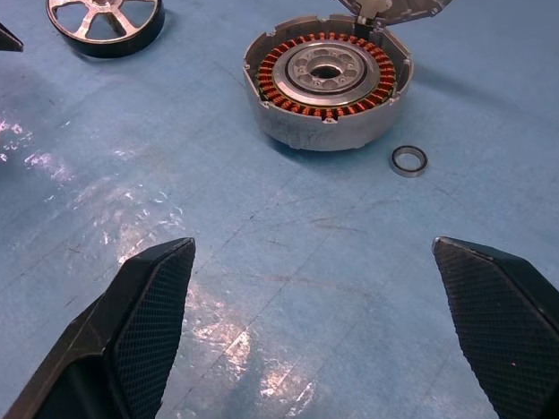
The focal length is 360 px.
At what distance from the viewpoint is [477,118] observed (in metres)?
0.221

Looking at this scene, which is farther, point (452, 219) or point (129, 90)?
point (129, 90)

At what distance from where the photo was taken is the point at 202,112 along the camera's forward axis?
0.773 ft

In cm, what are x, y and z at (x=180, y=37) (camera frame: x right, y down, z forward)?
(-7.9, -13.7, 27.9)

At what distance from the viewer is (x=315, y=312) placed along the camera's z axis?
0.165 meters

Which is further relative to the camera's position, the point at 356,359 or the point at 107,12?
the point at 107,12

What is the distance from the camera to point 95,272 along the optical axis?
18.2 centimetres

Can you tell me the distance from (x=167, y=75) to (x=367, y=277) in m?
0.201

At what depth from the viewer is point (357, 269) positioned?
0.574 ft

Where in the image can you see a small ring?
(408, 160)

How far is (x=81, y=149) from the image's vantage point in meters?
0.225

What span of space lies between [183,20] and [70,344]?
29.4 cm

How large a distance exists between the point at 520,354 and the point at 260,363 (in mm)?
111

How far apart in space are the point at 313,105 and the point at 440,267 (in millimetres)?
122

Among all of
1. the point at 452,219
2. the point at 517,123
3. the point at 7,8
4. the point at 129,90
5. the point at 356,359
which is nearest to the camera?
the point at 356,359

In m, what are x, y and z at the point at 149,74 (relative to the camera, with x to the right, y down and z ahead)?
(-0.096, -0.100, 0.259)

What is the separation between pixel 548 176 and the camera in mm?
197

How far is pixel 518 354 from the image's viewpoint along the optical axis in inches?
2.68
